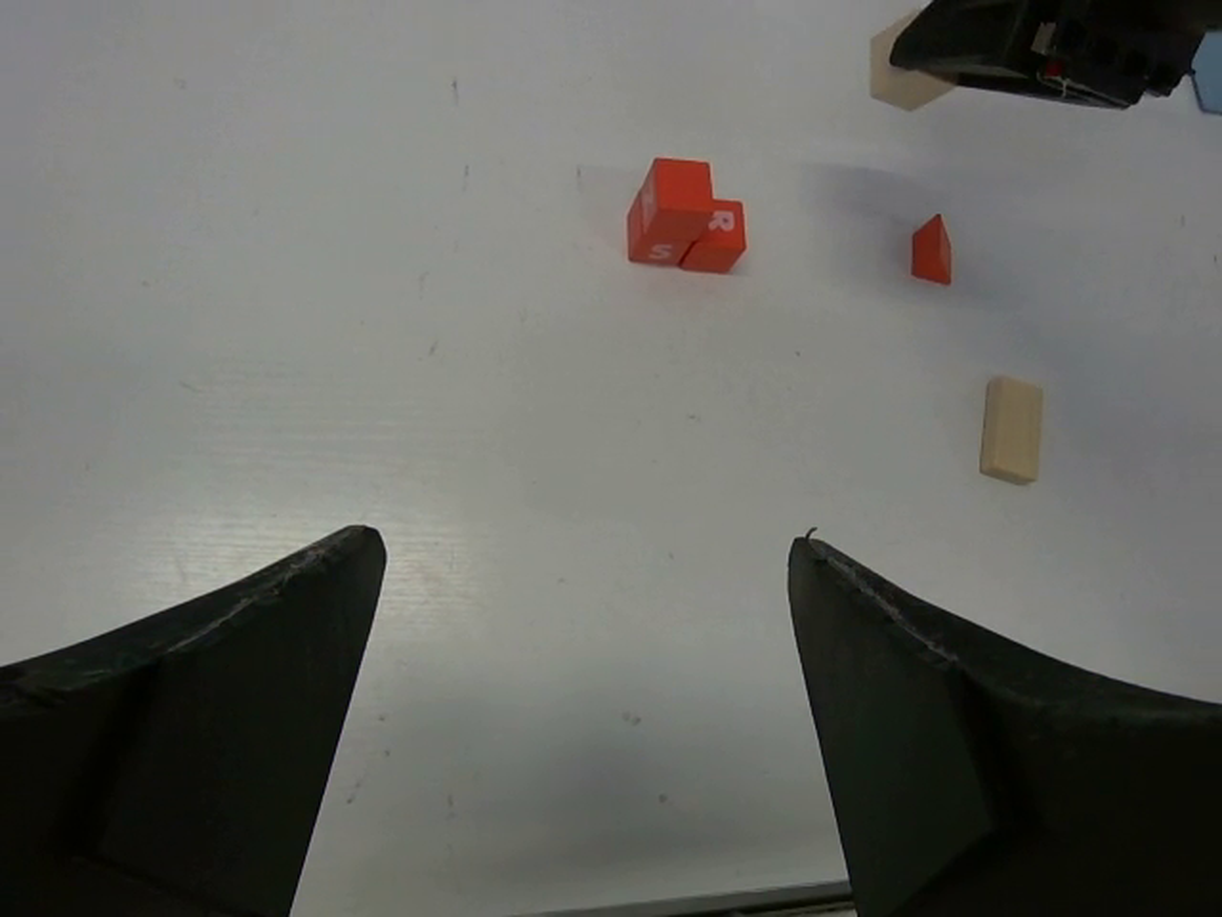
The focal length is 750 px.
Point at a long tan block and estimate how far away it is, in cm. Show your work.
Pixel: (1012, 402)
Edges: (1008, 482), (1017, 381)
Apparent span = sqrt((1017 - 1008)^2 + (482 - 381)^2) = 101 px
True span: about 6.2 cm
Distance = focal length * true span / apparent span = 750 * 6.2 / 101 = 46.0 cm
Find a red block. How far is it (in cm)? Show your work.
Pixel: (718, 249)
Edges: (704, 271), (742, 203)
Apparent span = sqrt((742 - 704)^2 + (271 - 203)^2) = 78 px
True span: about 4.2 cm
Distance = focal length * true span / apparent span = 750 * 4.2 / 78 = 40.4 cm
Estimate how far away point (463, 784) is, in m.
0.34
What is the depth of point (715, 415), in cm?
41.2
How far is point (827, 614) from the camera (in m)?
0.12
